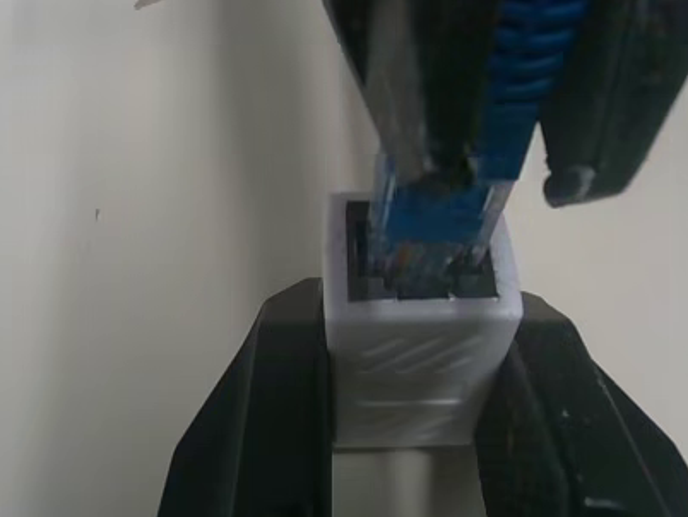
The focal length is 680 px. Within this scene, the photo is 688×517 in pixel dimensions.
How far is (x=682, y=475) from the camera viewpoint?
6.3 cm

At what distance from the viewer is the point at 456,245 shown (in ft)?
0.222

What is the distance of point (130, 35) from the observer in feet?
0.435

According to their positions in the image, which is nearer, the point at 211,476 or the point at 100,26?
the point at 211,476

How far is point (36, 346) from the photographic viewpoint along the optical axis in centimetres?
10.2

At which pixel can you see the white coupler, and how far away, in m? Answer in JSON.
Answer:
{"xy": [421, 339], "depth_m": 0.072}

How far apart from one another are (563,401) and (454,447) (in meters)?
0.029

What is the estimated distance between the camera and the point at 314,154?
120 mm

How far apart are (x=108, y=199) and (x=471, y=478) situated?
2.88 inches

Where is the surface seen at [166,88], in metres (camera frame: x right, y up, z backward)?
(-0.034, 0.032, -0.126)

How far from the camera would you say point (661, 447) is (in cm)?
6.5

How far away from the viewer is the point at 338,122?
12.3 cm

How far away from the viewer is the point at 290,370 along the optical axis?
7.0cm

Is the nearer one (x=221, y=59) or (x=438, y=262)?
(x=438, y=262)

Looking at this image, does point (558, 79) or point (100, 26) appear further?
point (100, 26)

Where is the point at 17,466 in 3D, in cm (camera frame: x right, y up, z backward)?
(-4.5, -2.9, -9.3)

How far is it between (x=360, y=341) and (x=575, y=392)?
22mm

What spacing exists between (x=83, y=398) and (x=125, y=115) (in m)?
0.053
